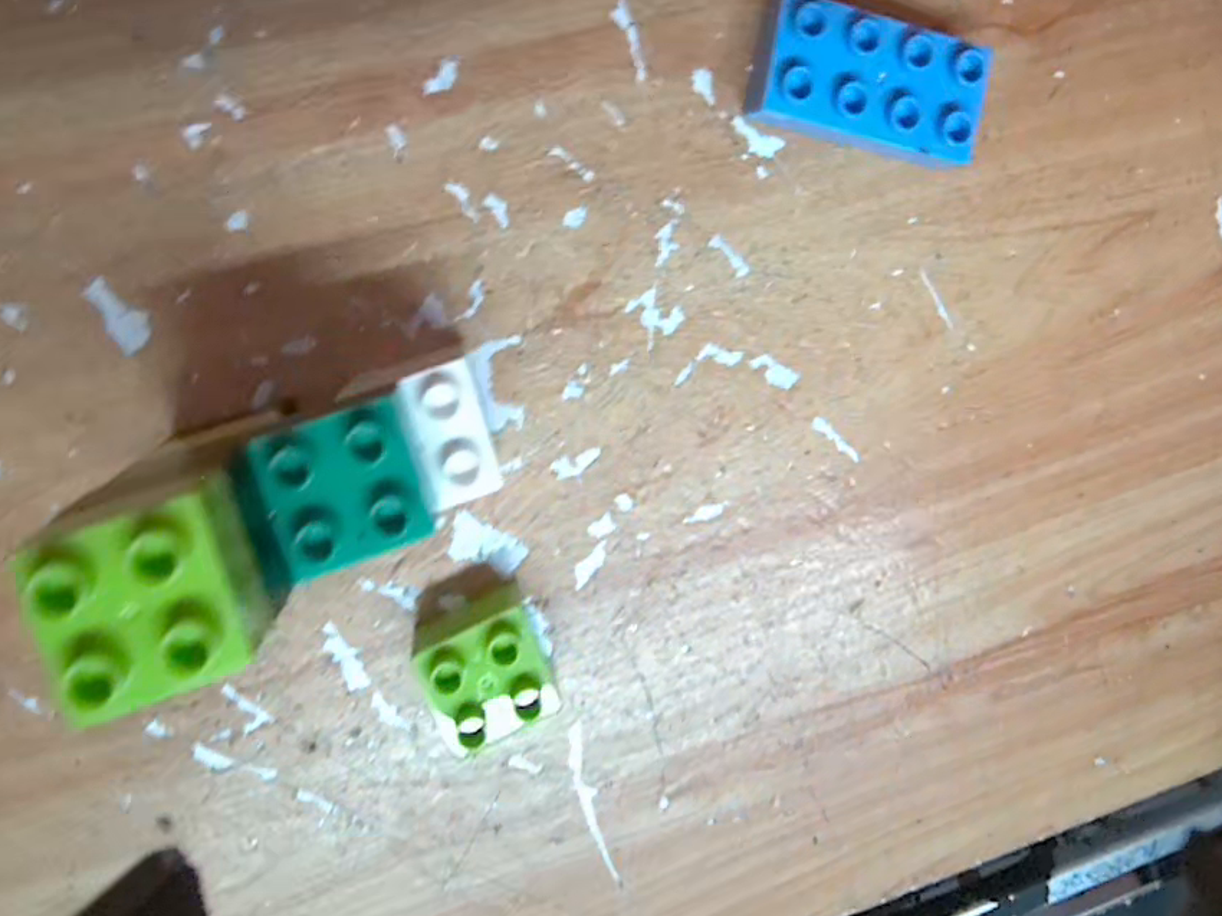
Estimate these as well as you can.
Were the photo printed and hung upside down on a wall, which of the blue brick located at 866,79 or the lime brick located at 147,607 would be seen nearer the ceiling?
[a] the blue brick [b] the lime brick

b

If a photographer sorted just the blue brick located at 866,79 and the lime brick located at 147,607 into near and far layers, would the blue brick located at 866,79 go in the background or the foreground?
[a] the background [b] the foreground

a

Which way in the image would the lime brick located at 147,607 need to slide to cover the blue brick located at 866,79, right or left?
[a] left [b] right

b

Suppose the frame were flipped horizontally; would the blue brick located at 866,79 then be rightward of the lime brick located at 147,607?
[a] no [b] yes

a

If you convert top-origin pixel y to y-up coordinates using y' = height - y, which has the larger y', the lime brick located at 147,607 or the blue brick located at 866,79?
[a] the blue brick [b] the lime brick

a

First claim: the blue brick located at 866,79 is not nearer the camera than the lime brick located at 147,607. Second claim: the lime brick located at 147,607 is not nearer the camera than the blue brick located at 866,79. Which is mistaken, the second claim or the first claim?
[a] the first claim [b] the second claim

b

